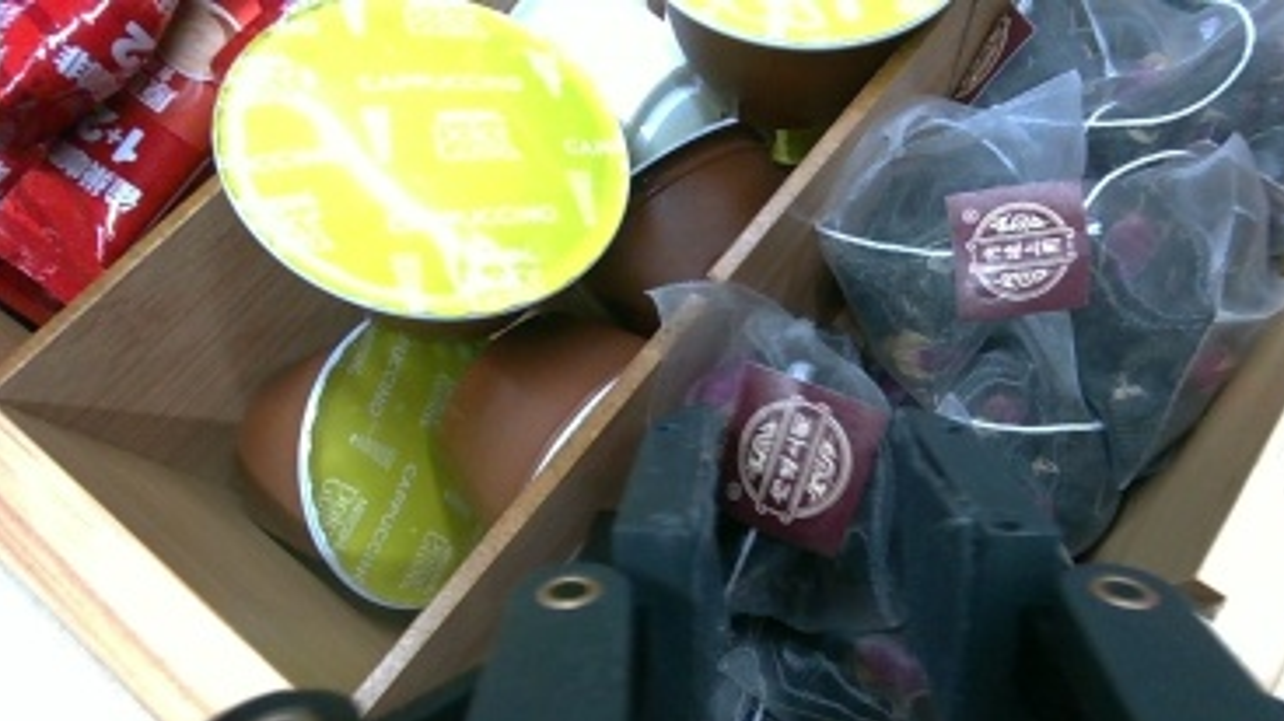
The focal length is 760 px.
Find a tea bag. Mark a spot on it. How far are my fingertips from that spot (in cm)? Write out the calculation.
Where the fingertips would meet: pixel (797, 464), depth ~ 11.2 cm
Tea bag: pixel (1194, 288), depth ~ 10.7 cm
Forward = object depth - fingertip depth = 10.7 - 11.2 = -0.5 cm
Right of the fingertips ~ 5.6 cm
Down from the fingertips ~ -2.5 cm
Total distance = sqrt(forward**2 + right**2 + down**2) = sqrt((-0.5)**2 + 5.6**2 + (-2.5)**2) = 6.2 cm
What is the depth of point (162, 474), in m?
0.122
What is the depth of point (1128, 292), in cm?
11.4
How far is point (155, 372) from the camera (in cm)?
11.8
